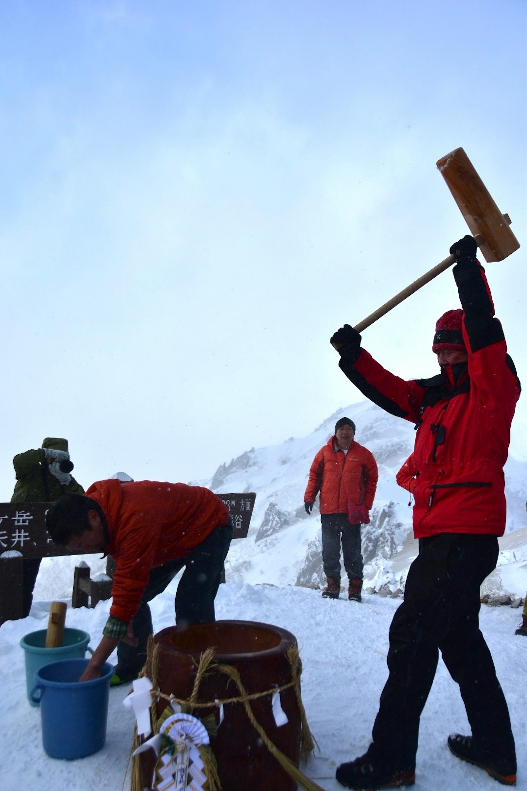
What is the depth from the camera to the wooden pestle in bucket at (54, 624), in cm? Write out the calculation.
Opposite edges: (59, 601), (53, 647)
Physical size across the view ≈ 25.9 cm
Apparent size = √((59 − 53)² + (647 − 601)²) = 46 px
Focal length ≈ 520 px
Distance = focal length × physical size ÷ apparent size = 520 × 25.9 ÷ 46 = 292.8 cm
